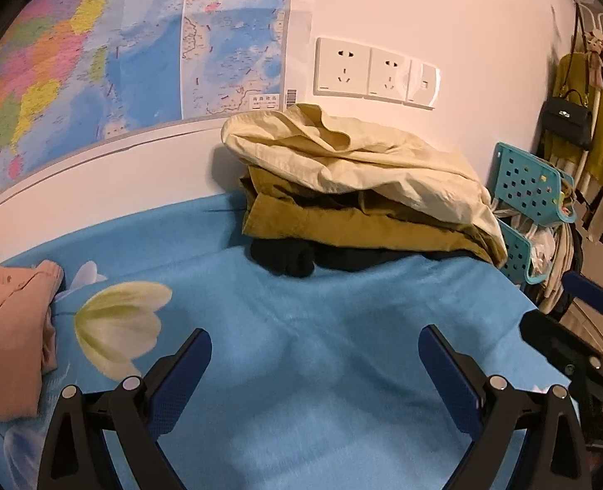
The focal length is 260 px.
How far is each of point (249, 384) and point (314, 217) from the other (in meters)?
0.170

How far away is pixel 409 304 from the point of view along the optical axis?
0.813 ft

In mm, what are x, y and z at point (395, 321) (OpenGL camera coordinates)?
(92, -74, -231)

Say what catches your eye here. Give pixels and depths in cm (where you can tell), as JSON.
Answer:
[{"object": "blue sheet", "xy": [312, 324], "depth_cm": 22.8}, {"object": "cream garment", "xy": [353, 158], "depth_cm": 27.4}, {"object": "pink garment", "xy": [12, 329]}, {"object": "map", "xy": [83, 54]}]

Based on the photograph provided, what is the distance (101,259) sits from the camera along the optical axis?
271 mm

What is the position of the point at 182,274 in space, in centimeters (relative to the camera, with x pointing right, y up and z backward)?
(-13.7, -3.3, -27.0)

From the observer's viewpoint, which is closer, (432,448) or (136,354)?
(432,448)

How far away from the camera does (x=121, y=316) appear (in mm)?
213

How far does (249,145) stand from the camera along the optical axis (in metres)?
0.264

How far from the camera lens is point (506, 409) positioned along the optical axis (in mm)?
43

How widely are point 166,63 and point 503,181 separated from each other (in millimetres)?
725

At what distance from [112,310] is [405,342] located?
30.5 centimetres

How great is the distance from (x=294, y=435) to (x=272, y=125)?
312 mm

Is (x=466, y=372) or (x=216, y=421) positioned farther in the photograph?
(x=216, y=421)

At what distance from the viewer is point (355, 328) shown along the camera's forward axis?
22.4cm

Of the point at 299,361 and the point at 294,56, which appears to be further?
the point at 294,56

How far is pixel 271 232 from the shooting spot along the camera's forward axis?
0.267m

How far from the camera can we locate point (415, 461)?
120 millimetres
